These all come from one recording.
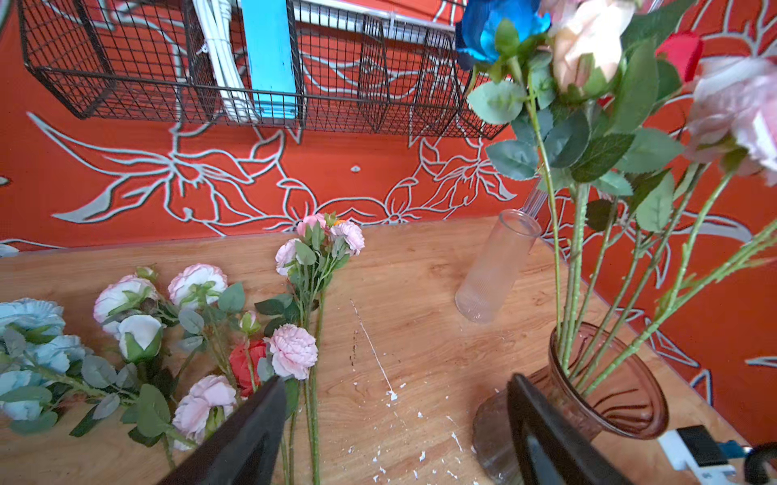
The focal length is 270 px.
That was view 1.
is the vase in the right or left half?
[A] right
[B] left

A

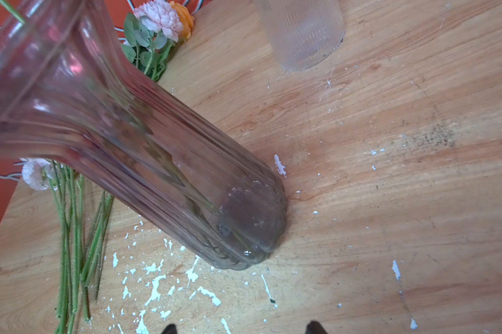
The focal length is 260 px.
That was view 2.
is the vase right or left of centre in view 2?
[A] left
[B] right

A

